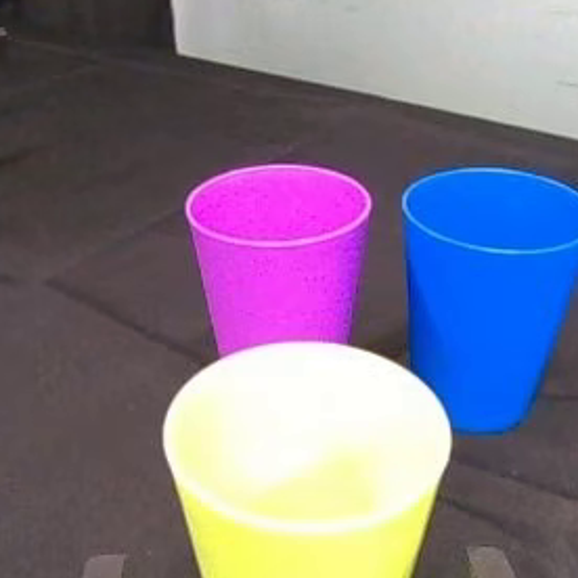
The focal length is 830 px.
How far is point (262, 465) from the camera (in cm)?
20.8
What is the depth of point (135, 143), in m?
0.564
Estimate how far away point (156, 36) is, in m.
0.956
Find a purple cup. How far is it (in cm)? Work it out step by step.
Pixel: (281, 252)
Endpoints: (199, 265), (365, 247)
Span in pixels = sqrt((365 - 199)**2 + (265 - 247)**2) = 167 px
Physical span ~ 5.6 cm
Depth = focal length * physical span / span in pixels = 830 * 5.6 / 167 = 27.8 cm
